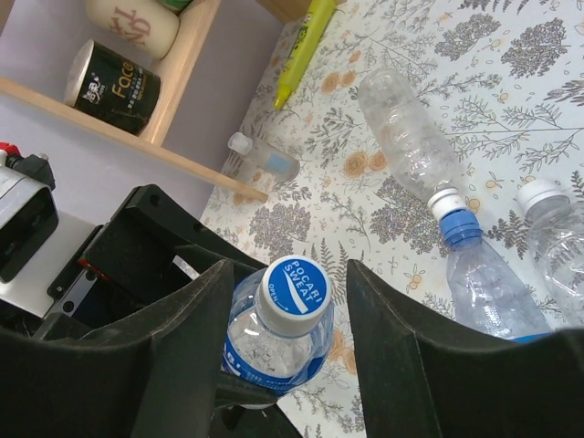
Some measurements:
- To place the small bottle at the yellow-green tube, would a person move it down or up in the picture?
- Up
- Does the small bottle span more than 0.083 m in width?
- No
